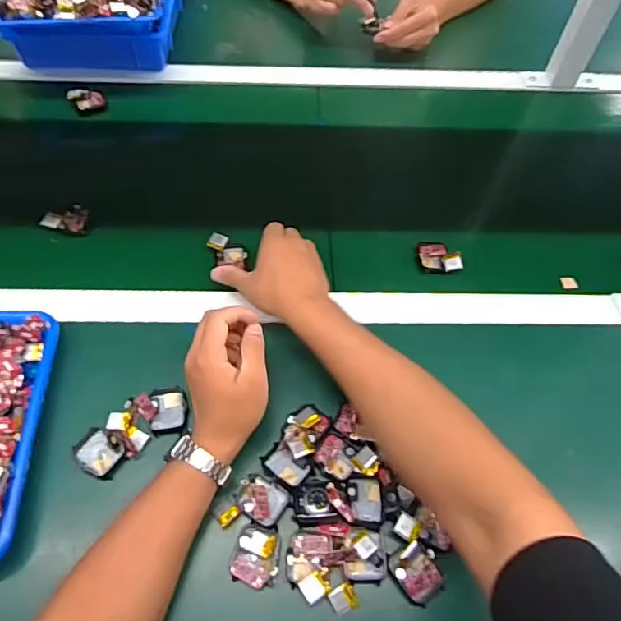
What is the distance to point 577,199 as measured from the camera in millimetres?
1035

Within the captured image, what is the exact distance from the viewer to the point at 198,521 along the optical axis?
1.399 ft

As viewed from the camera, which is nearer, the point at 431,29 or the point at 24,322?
the point at 24,322

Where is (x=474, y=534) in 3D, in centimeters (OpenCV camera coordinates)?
(11.4, 15.6, 35.3)

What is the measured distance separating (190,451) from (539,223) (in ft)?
3.098

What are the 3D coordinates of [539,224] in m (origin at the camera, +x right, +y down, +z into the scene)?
(0.490, -0.183, 1.101)

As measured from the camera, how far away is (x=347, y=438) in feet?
1.595

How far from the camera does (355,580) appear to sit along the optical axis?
427 millimetres

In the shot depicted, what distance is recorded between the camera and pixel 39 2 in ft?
2.244

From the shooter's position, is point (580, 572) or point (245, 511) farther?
point (245, 511)

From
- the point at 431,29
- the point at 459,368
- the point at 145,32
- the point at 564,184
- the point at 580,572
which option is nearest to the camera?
the point at 580,572

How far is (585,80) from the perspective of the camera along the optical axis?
0.810m

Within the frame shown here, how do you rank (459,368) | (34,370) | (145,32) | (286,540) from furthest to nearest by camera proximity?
(145,32), (459,368), (34,370), (286,540)

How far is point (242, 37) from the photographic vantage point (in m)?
0.852

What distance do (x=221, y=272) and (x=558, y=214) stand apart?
2.691ft

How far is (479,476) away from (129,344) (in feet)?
1.213

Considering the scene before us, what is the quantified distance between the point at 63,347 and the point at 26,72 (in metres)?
0.491

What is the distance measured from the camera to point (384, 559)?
1.415ft

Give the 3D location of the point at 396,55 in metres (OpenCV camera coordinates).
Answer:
(0.147, -0.438, 0.883)

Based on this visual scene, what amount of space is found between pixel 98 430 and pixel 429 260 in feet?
1.340

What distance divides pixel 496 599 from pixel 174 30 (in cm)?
89.3

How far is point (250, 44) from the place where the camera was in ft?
2.764

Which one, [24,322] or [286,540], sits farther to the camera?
[24,322]
